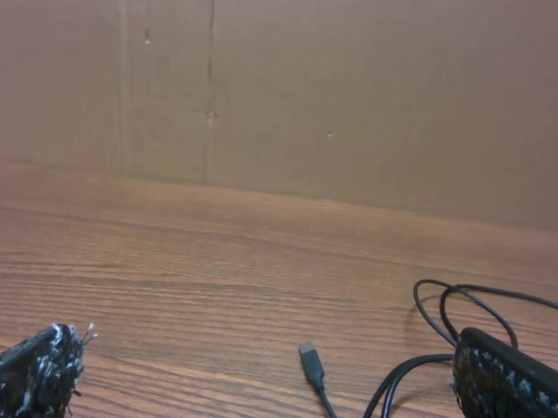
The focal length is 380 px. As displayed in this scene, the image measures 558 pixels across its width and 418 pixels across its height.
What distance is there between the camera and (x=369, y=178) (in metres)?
0.613

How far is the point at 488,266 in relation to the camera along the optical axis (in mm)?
488

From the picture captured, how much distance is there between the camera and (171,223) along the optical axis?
0.511 metres

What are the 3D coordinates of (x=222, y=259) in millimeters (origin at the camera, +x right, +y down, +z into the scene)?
(-67, 60, 448)

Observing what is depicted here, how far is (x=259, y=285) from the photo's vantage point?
0.411 meters

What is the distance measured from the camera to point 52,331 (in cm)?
8.6

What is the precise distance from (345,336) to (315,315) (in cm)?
3.6

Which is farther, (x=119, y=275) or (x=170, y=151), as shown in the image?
(x=170, y=151)

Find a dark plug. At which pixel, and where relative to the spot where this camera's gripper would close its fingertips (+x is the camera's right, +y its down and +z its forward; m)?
(309,362), offset (0.028, 0.094, 0.220)

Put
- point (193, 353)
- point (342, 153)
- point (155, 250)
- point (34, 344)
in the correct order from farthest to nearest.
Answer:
1. point (342, 153)
2. point (155, 250)
3. point (193, 353)
4. point (34, 344)

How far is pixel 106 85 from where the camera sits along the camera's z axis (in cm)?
59.4

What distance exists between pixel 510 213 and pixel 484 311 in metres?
0.279

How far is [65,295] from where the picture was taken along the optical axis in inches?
14.32

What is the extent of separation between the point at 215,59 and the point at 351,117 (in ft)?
0.731

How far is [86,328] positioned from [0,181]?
1.303 ft

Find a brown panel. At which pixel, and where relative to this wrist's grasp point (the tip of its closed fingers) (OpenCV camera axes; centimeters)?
(370, 94), offset (13.7, -20.4, 46.4)

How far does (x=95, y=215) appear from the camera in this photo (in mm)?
512

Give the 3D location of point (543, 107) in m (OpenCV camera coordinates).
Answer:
(0.378, -0.145, 0.540)

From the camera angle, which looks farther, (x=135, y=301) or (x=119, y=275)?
(x=119, y=275)
